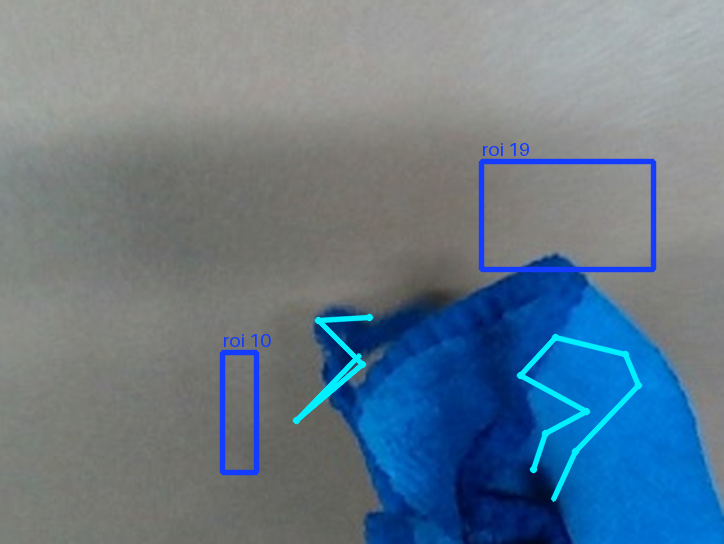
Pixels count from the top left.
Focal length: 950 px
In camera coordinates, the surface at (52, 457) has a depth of 23.0 cm.
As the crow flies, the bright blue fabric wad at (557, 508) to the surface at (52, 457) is 13.8 cm.
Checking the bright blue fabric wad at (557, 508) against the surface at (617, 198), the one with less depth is the bright blue fabric wad at (557, 508).
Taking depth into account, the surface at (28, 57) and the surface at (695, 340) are 15.3 cm apart.
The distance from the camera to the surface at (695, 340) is 20.0 cm.
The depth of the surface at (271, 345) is 21.6 cm.
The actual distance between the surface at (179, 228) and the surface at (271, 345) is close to 3.2 cm.
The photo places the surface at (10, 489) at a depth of 23.3 cm.
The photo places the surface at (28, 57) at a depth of 21.4 cm.
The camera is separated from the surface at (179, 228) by 21.5 cm.
